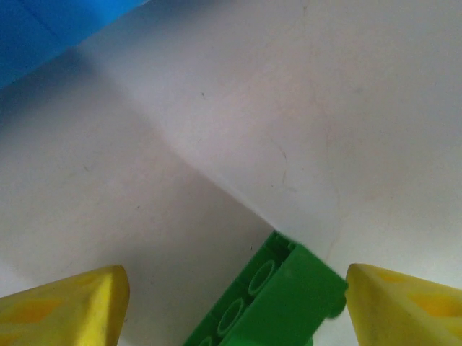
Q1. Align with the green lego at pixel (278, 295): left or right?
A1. right

